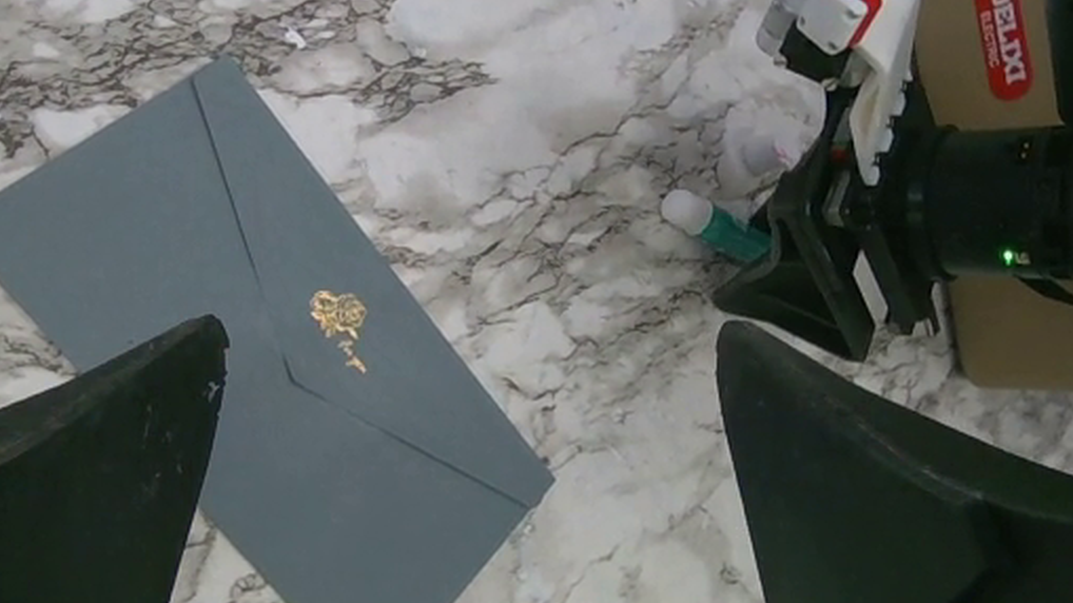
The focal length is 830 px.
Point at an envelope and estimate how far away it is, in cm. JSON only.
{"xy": [369, 477], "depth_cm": 31.6}
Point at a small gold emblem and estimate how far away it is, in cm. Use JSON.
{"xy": [342, 315], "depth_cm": 32.0}
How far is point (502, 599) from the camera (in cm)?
33.7
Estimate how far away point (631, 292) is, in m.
0.397
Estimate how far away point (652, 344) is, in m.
0.399
